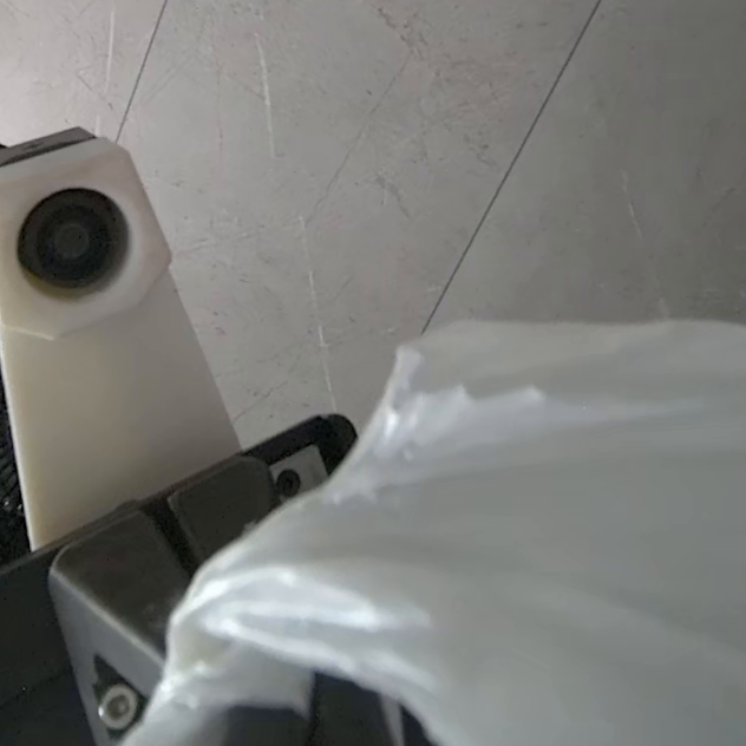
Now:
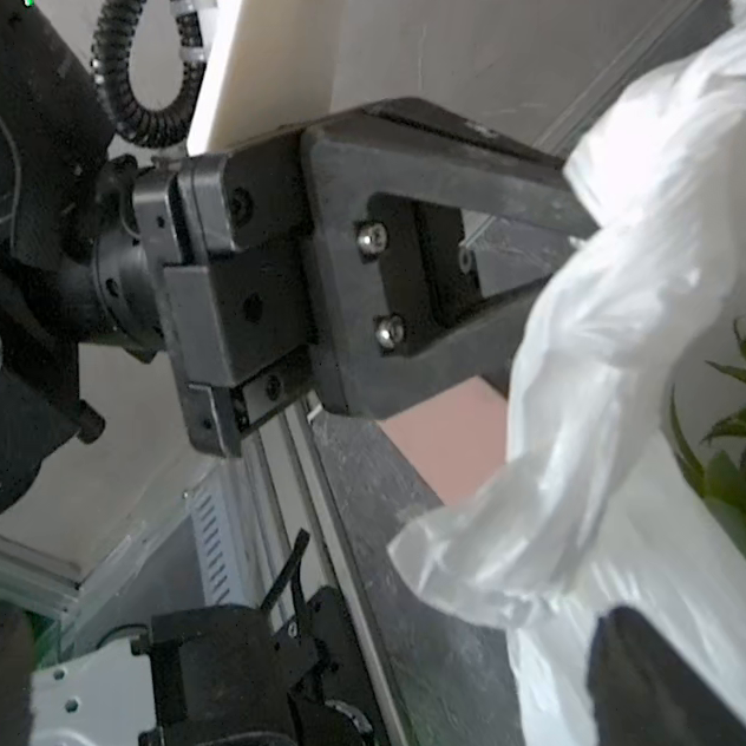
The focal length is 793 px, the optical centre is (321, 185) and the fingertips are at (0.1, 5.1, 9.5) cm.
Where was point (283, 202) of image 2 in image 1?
[45, 642]
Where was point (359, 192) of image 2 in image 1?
[86, 647]
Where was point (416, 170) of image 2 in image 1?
[110, 631]
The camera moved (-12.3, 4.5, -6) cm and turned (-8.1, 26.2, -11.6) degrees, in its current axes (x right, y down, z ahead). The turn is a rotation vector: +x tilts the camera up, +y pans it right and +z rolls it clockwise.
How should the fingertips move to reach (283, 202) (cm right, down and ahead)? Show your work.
Match in image 1: (45, 642)
Lens distortion: small
Corrected for the turn = (45, 642) rotated by (8.1, -26.2, 11.6) degrees = (-548, 512)
Shift in x = -548 − 283 = -831 px
Pixels from centre = -548 − 321 = -869 px
Depth = (focal length × move right − pixels from centre × move ahead) / shift = (793 × (-12.3) − (-869) × (-6)) / (-831) = (-9753.9 − 5214) / (-831) = -14967.9 / (-831) = 18.0 cm
Right of the camera = (x − centre x) × depth / focal length = (283 − 321) × 18.0 / 793 = -0.9 cm
Down from the camera = (y − centre y) × depth / focal length = (202 − 185) × 18.0 / 793 = 0.4 cm
From the fingertips = (right, down, depth) − fingertips = (-0.9, 0.4, 18.0) − (0.1, 5.1, 9.5) = (-1.0, -4.7, 8.5) cm
Is that point where the fingertips would close? no
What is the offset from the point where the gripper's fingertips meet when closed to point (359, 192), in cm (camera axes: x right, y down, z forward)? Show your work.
Match in image 1: (86, 647)
Lens distortion: small
Corrected for the turn = (86, 647) rotated by (8.1, -26.2, 11.6) degrees = (-479, 516)
Shift in x = -479 − 359 = -838 px
Pixels from centre = -479 − 321 = -800 px
Depth = (focal length × move right − pixels from centre × move ahead) / shift = (793 × (-12.3) − (-800) × (-6)) / (-838) = (-9753.9 − 4800) / (-838) = -14553.9 / (-838) = 17.4 cm
Right of the camera = (x − centre x) × depth / focal length = (359 − 321) × 17.4 / 793 = 0.8 cm
Down from the camera = (y − centre y) × depth / focal length = (192 − 185) × 17.4 / 793 = 0.2 cm
From the fingertips = (right, down, depth) − fingertips = (0.8, 0.2, 17.4) − (0.1, 5.1, 9.5) = (0.7, -4.9, 7.9) cm
Is that point where the fingertips would close? no
